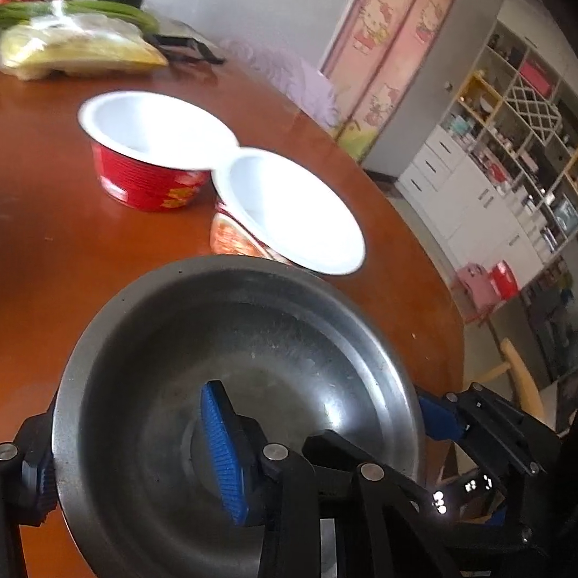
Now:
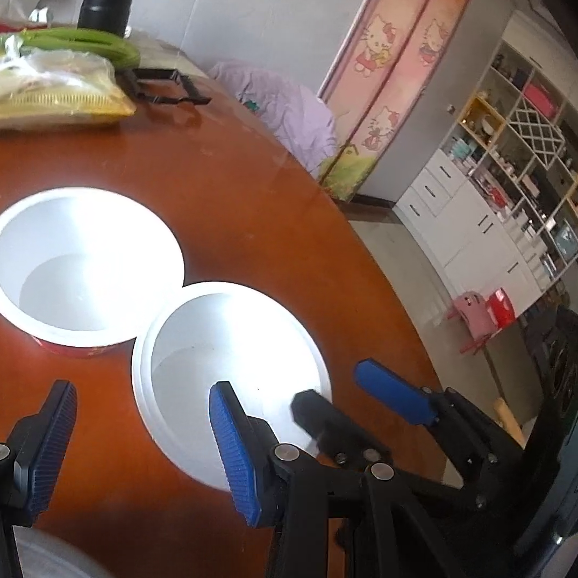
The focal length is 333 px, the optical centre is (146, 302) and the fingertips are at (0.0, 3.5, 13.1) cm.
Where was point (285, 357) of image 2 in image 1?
[334, 230]
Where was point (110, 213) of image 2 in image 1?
[171, 111]
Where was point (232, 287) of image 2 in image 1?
[277, 158]
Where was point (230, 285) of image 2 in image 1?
[276, 156]
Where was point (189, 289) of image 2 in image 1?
[245, 149]
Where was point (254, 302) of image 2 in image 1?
[297, 172]
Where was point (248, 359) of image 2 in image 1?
[297, 229]
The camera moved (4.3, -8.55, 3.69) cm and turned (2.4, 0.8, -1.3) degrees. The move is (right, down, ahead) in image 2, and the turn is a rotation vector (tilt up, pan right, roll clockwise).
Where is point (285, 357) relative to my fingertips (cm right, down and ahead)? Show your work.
In image 1: (334, 230)
Lens distortion: too large to triangulate
Depth by eye ≈ 17.4 cm
Right of the camera ≈ 7.9 cm
Down from the camera ≈ 3.1 cm
Offset = (right, down, depth) - fingertips = (7.9, 3.1, 17.4) - (0.0, 3.5, 13.1) = (7.9, -0.4, 4.3) cm
Between the fingers? no
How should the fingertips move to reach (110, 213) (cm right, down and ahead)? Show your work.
In image 1: (171, 111)
Lens distortion: too large to triangulate
Depth by eye ≈ 20.3 cm
Right of the camera ≈ -2.2 cm
Down from the camera ≈ -5.6 cm
Offset = (right, down, depth) - fingertips = (-2.2, -5.6, 20.3) - (0.0, 3.5, 13.1) = (-2.2, -9.1, 7.2) cm
Between the fingers? no
